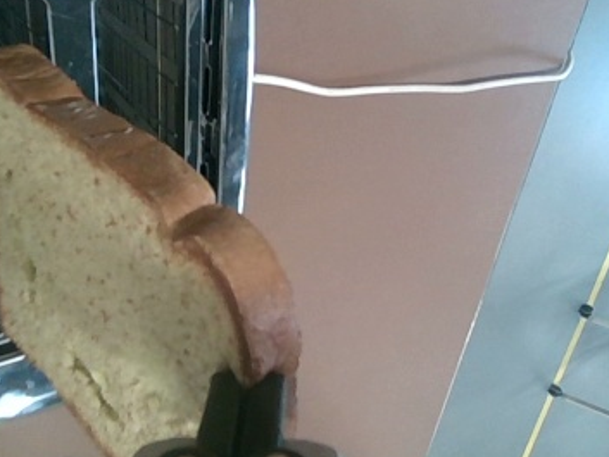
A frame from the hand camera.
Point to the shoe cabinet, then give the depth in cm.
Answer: No shoe cabinet in view, so I can't say.
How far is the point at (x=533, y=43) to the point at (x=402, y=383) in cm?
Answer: 44.4 centimetres
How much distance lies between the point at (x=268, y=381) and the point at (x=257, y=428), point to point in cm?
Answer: 1.9 centimetres
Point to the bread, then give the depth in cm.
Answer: (x=111, y=273), 18.6 centimetres
